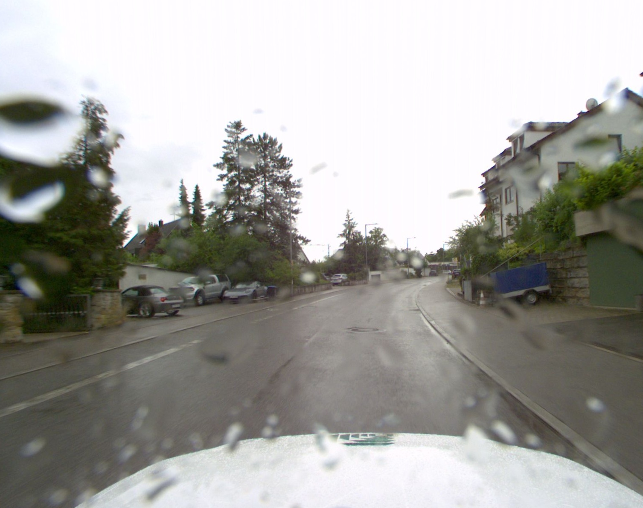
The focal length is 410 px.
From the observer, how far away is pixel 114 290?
14992 mm

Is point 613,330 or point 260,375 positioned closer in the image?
point 260,375

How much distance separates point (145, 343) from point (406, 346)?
6.33m

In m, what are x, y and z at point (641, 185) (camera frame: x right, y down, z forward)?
(8.87, -1.86, 10.87)

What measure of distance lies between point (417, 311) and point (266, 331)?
27.1ft

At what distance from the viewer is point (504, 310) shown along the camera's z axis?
15223 millimetres

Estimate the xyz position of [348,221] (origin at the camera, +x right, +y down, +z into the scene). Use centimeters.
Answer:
(419, -456, 5989)

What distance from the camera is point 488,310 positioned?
1581 centimetres

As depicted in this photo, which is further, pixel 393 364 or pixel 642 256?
pixel 642 256

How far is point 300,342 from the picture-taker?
989cm

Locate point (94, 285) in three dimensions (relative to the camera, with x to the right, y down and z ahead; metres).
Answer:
(-7.52, 1.09, 14.48)

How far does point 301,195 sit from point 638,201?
29.3 meters

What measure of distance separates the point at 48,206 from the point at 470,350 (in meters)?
15.9

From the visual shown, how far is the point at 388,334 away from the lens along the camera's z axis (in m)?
11.1

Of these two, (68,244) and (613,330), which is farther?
(68,244)

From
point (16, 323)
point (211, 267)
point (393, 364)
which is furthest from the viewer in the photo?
point (211, 267)

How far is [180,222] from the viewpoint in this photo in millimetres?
54553

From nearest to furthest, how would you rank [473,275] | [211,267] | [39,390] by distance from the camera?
[39,390] → [473,275] → [211,267]

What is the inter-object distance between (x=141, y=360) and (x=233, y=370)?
2.30 meters

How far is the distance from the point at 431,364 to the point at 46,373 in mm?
6564

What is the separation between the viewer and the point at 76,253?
1503 centimetres

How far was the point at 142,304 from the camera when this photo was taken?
1688 centimetres

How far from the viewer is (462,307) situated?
1777cm
